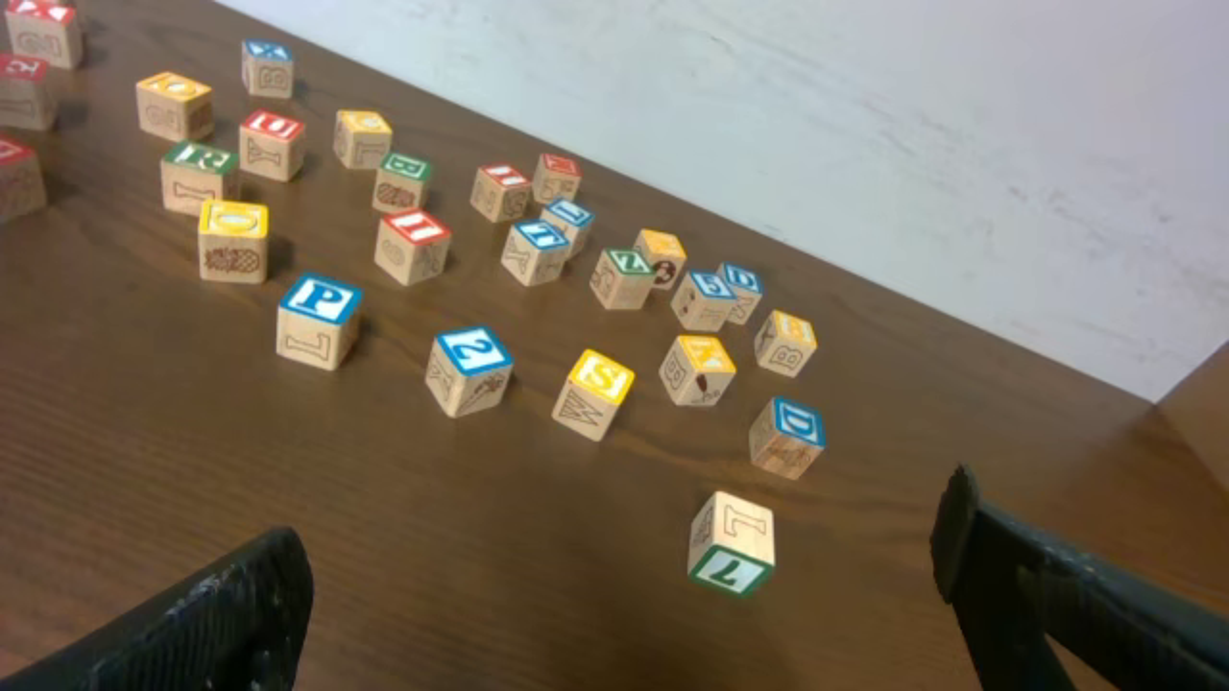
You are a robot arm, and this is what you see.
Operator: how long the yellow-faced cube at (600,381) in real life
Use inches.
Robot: 1.6 inches or so.
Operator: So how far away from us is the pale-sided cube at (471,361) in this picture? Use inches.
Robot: It's 11.7 inches away.
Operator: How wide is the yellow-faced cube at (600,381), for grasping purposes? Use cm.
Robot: I'd estimate 2.8 centimetres.
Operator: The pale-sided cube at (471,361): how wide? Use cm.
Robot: Looks like 4.5 centimetres.
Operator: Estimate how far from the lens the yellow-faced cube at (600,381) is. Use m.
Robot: 0.319 metres or so.
